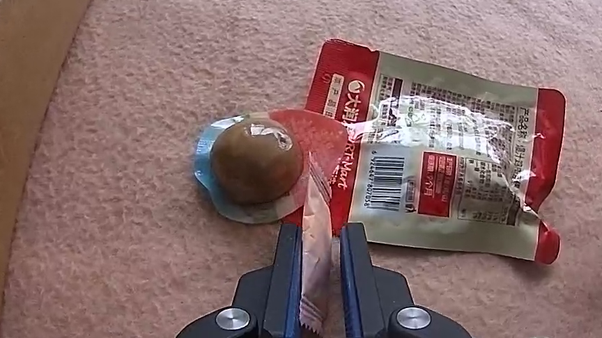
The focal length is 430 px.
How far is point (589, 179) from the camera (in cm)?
16.1
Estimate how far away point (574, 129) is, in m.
0.177
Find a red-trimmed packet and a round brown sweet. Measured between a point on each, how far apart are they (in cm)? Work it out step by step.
Red-trimmed packet: pixel (451, 157), depth ≈ 14.1 cm
Round brown sweet: pixel (253, 157), depth ≈ 12.7 cm
Gap across the image ≈ 6.4 cm
Depth gap = 14.1 - 12.7 = 1.4 cm
Total distance = √(gap across the image² + depth gap²) = √(6.4² + 1.4²) = 6.6 cm
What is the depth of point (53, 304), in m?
0.100
